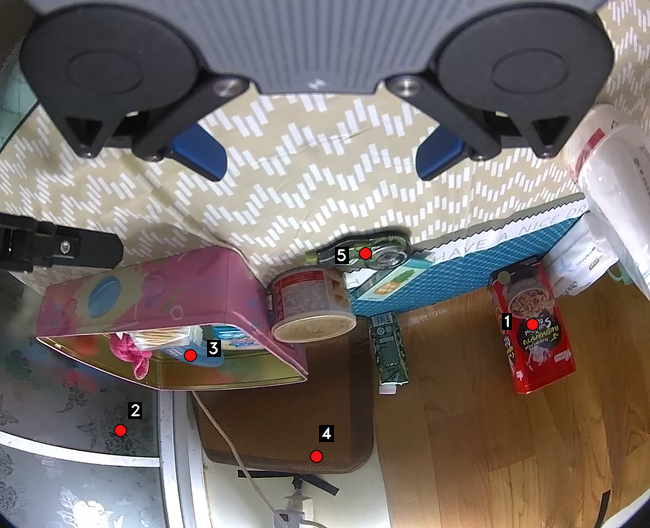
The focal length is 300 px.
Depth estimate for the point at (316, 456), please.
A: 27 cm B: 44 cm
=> B
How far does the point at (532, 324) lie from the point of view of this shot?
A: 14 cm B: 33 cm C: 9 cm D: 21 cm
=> B
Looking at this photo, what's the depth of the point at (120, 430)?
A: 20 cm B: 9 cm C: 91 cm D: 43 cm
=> D
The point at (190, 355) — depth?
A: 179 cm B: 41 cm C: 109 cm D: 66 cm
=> B
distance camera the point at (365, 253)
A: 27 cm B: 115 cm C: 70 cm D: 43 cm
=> A
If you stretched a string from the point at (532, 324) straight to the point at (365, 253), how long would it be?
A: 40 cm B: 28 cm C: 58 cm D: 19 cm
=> B
